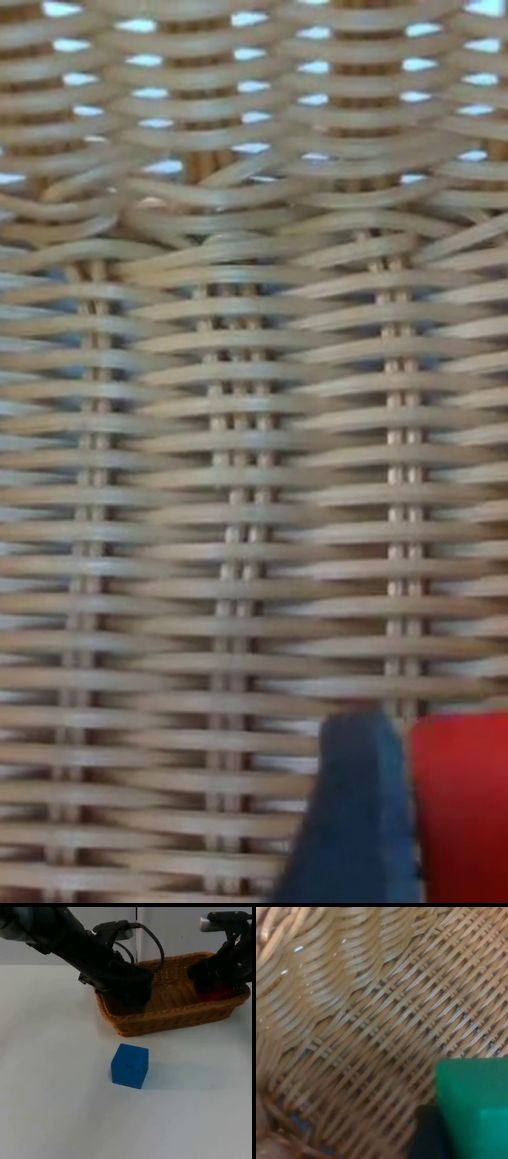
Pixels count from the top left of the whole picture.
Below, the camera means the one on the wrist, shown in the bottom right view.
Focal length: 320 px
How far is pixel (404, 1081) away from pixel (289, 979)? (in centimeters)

About 7.3 centimeters apart.

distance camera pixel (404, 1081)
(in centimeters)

Somewhere near 15.4 centimeters.

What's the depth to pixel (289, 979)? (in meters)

I'd estimate 0.113 meters.

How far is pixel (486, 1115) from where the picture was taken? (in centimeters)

I'd say 7.2 centimeters.

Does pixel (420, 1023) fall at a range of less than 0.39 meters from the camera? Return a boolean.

true

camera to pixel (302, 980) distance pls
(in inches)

The depth is 4.7 inches.

